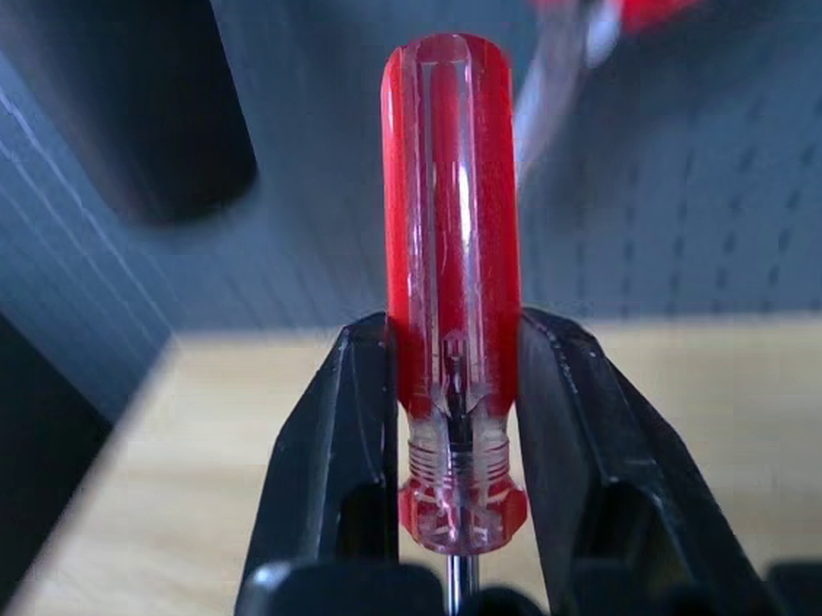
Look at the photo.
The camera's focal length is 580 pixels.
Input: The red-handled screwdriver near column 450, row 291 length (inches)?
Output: 3.6 in.
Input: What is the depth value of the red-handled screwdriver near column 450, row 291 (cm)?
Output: 9.9 cm.
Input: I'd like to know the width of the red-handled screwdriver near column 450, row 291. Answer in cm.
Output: 2.4 cm.
